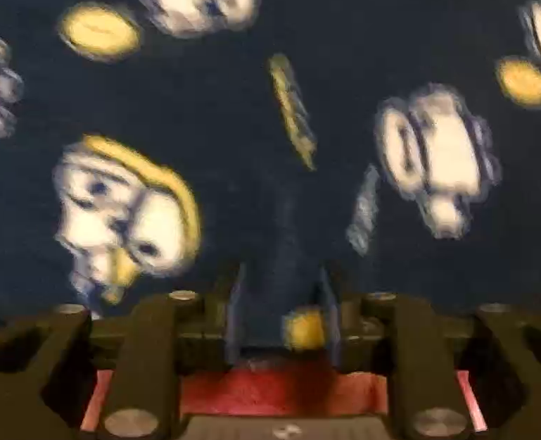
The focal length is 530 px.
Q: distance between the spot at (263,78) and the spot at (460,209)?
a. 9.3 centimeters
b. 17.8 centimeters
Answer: a.
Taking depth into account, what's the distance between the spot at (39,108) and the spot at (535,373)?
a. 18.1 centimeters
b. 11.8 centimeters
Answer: a.
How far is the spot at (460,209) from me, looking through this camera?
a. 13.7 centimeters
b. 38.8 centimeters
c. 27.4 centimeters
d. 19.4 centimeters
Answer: d.
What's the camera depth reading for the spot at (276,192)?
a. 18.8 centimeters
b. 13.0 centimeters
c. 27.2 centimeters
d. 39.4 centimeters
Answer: a.
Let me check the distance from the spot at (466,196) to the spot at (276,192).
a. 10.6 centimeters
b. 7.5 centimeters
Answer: b.
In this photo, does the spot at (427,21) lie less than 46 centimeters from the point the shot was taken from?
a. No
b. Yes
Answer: b.
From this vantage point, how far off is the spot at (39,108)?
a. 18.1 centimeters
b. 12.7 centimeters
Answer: a.
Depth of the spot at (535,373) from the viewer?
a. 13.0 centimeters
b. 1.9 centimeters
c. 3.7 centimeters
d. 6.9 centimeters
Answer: d.
